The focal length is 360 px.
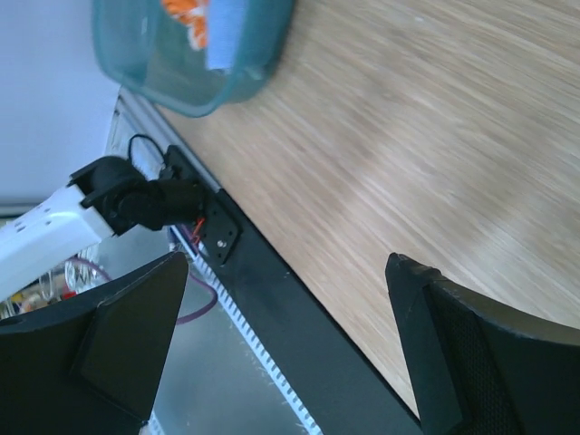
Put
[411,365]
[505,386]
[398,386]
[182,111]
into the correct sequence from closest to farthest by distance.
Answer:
[505,386]
[411,365]
[398,386]
[182,111]

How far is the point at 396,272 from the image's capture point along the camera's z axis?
14.2 cm

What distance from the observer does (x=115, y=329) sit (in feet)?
0.298

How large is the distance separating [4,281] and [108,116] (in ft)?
1.363

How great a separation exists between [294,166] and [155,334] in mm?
287

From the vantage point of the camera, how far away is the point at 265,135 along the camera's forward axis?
0.410 metres

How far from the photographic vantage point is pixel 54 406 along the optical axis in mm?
71

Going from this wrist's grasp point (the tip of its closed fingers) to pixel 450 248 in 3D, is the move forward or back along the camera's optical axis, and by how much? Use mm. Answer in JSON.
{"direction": "forward", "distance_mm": 132}

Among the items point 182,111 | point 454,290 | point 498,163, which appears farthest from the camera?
point 182,111

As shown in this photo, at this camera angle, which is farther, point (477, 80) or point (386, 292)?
point (386, 292)

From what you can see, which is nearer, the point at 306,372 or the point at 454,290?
the point at 454,290

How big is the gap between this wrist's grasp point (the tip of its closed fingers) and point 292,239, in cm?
24.7

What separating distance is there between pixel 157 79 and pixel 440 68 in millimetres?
442

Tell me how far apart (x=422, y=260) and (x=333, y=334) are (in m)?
0.126

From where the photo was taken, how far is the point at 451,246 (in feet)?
0.919

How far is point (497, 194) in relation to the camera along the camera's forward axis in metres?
0.256

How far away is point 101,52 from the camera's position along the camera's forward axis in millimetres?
531

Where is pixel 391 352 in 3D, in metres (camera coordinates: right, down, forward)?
(0.092, 0.123, 0.323)

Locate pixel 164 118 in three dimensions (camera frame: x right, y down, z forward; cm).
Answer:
(-20.1, -15.7, 55.9)

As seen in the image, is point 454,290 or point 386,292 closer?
point 454,290

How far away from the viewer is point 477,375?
0.261ft

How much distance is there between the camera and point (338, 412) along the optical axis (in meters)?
0.365

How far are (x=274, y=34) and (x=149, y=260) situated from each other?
1.421 ft

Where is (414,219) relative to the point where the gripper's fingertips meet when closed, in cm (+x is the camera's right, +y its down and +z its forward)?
(10.7, -1.6, 15.0)

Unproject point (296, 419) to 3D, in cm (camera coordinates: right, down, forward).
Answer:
(0.6, 23.3, 40.6)

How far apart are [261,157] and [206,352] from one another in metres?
0.304

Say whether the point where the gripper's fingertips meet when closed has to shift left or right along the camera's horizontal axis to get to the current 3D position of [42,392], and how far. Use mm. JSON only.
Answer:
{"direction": "left", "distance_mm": 44}
